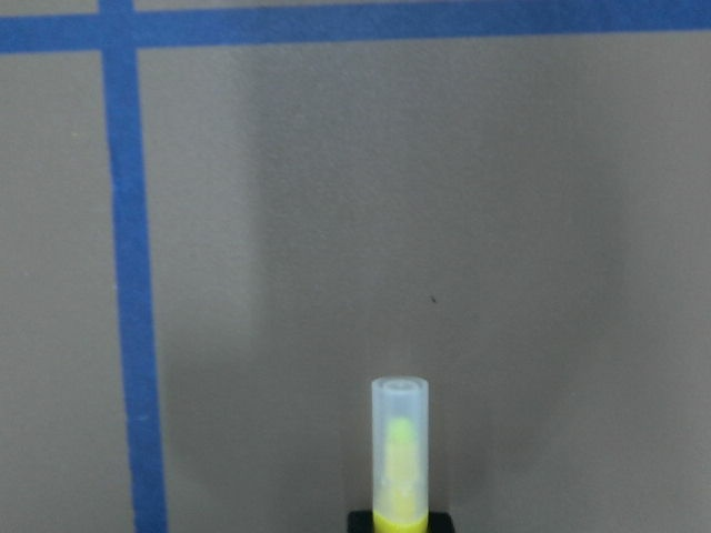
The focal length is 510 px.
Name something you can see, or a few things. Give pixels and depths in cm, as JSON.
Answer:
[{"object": "yellow pen", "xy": [399, 455], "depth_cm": 14.5}]

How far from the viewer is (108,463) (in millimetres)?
158

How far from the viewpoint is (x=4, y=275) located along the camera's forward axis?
15.3 centimetres

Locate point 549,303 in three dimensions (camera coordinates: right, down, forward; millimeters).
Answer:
(59, 12, 156)

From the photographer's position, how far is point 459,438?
15.8cm

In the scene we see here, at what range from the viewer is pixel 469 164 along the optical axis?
0.501ft

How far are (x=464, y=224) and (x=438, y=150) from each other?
0.02m

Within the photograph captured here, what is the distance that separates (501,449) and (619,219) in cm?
7.9

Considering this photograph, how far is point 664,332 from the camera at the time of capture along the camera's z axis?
156 mm

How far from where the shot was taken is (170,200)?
15.2cm

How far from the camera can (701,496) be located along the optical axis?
0.16 metres

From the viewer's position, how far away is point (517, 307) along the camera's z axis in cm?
15.6

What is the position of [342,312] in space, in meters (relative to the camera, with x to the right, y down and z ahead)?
(-0.004, 0.015, 0.155)

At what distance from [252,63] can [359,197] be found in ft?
0.16

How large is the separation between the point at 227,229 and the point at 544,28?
0.363 feet
